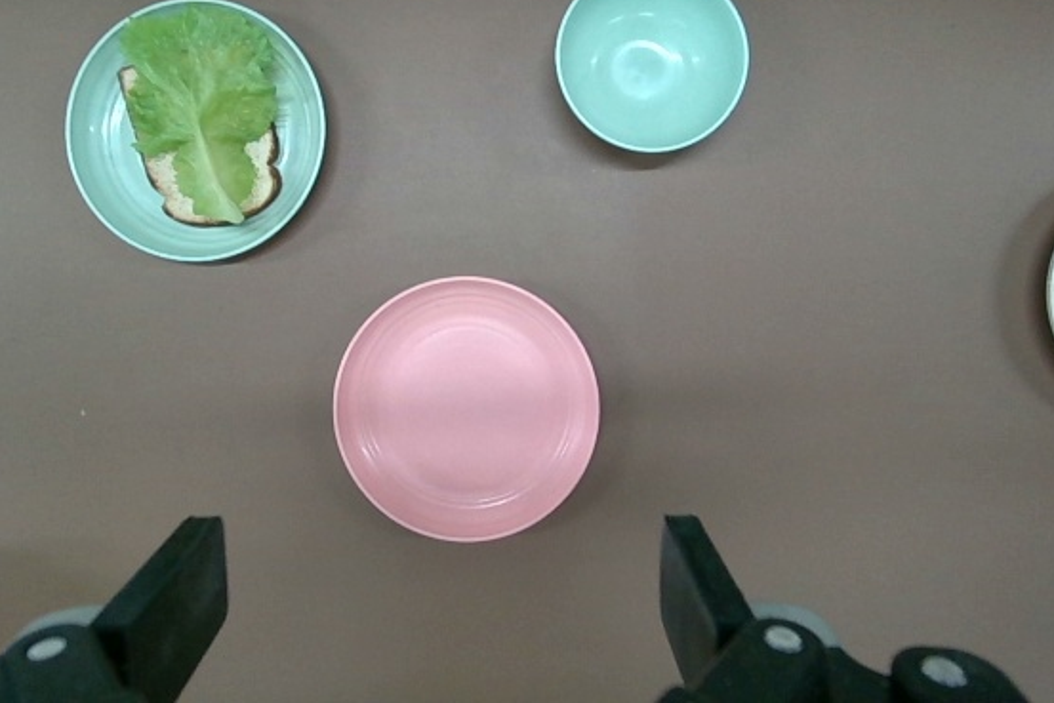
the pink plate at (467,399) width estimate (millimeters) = 196
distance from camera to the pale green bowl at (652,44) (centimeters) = 56.1
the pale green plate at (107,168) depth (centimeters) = 56.6
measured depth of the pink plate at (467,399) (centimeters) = 56.9
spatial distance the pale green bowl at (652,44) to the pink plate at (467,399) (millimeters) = 305
